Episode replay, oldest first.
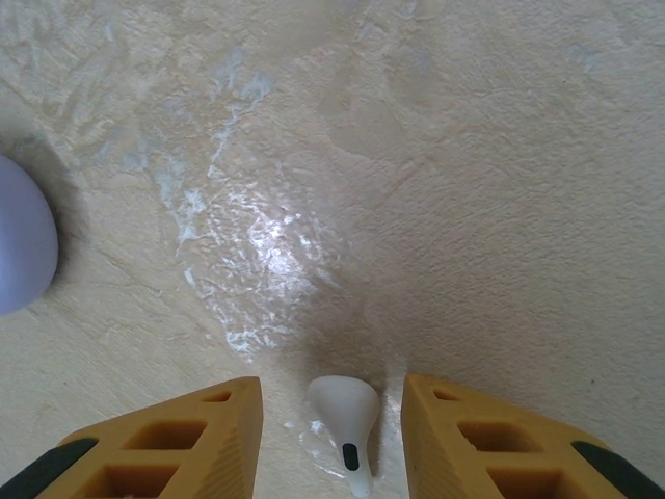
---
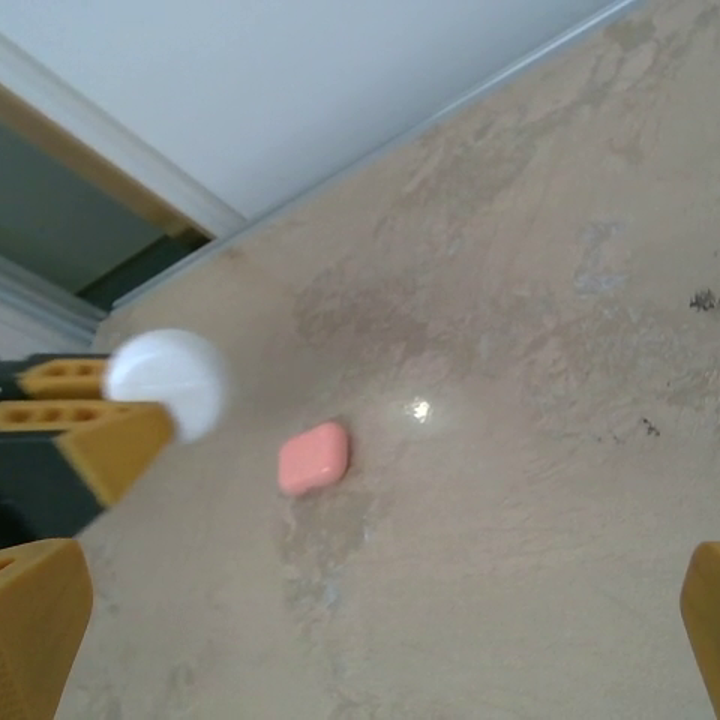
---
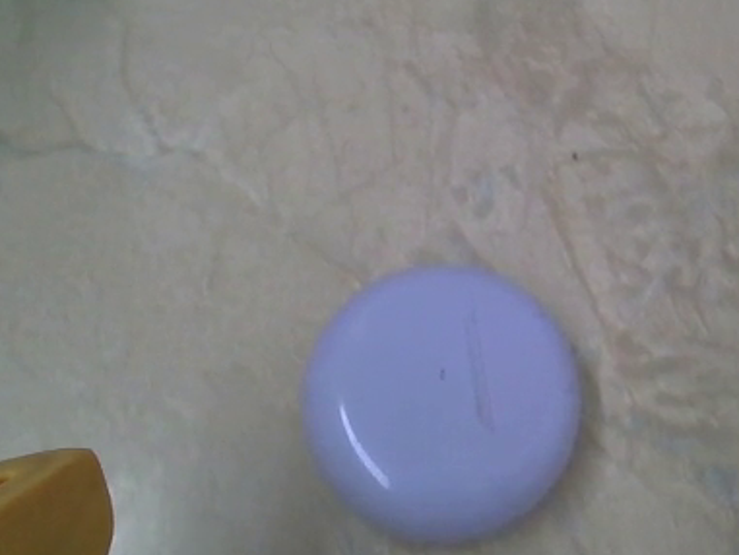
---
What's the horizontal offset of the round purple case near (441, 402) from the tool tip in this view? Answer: 0.8 centimetres left
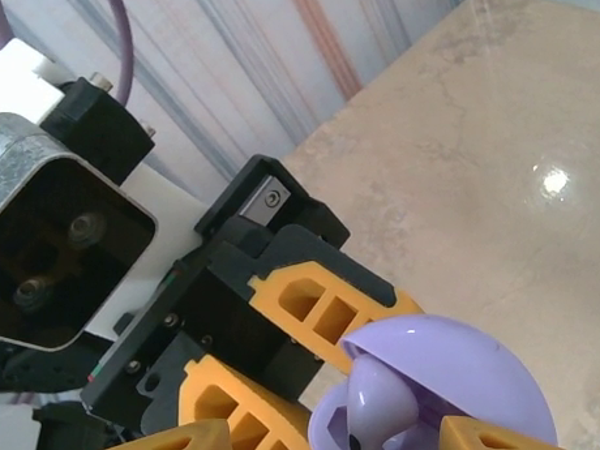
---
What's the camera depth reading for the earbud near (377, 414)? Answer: 10.1 centimetres
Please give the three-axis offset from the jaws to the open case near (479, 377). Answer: 2.8 centimetres right, 0.5 centimetres up, 1.2 centimetres forward
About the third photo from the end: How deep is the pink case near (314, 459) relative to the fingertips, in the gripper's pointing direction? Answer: 26.5 centimetres
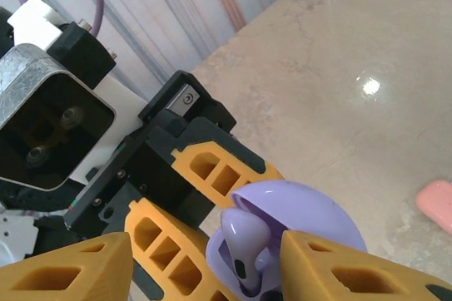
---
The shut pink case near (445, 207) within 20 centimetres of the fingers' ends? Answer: nope
